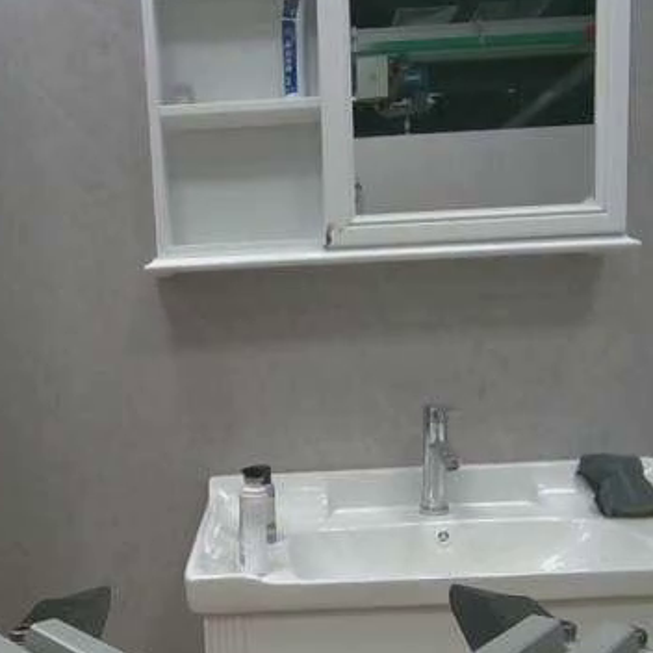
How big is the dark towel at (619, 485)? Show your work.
Real span ≈ 13.5 cm
Edges: (597, 455), (643, 516)
Span in pixels = √((643 - 597)² + (516 - 455)²) = 76 px
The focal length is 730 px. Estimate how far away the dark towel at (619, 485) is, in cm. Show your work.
Depth = focal length × real span / span in pixels = 730 × 13.5 / 76 = 129.7 cm
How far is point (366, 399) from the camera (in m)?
1.331
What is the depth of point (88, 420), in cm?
135.5
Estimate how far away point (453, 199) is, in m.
1.201
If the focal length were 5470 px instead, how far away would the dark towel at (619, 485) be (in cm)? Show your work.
Depth = focal length × real span / span in pixels = 5470 × 13.5 / 76 = 971.6 cm
